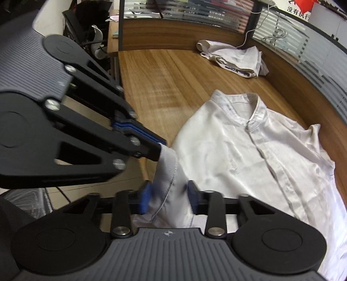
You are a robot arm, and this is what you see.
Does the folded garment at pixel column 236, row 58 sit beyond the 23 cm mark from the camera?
Yes.
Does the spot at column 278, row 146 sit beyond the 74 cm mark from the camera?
No.
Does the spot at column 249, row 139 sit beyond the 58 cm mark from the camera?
No.
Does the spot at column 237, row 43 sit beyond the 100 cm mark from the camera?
No.
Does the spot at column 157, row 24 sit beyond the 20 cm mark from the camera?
Yes.
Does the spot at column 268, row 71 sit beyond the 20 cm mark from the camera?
Yes.
